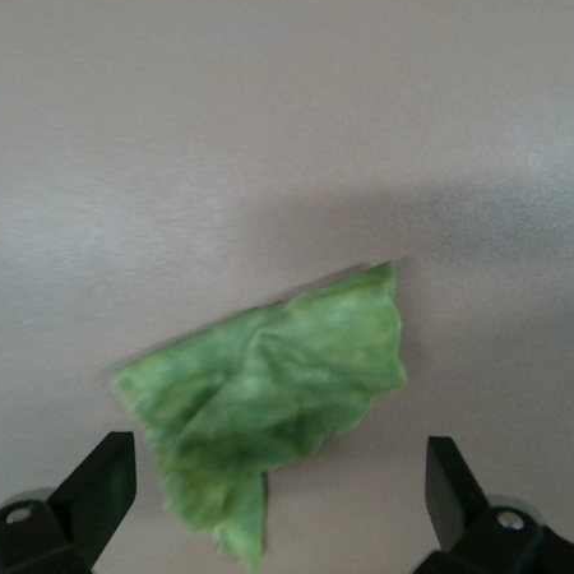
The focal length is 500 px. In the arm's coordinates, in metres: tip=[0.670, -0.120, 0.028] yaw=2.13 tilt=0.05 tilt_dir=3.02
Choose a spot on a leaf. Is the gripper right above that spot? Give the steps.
Leaf: at (269, 388)
Where the gripper would land: (283, 436)
Error right in the picture: about -0.004 m
Error up in the picture: about 0.019 m
Picture right, in the arm's axes = (cos(yaw), sin(yaw)) = (cos(2.13), sin(2.13)) = (-0.531, 0.848)
Picture up, in the arm's axes = (-sin(yaw), cos(yaw)) = (-0.848, -0.531)
Move = error right * picture right + error up * picture up = -0.004 * (-0.531, 0.848) + 0.019 * (-0.848, -0.531) = (-0.014, -0.013) m
Goal = tip + move = (0.670, -0.120) + (-0.014, -0.013) = (0.656, -0.133) m
Length of the move = sqrt((-0.014)^2 + (-0.013)^2) = 0.019 m
Lined up (within 0.02 m)? 0.019 < 0.02, so yes
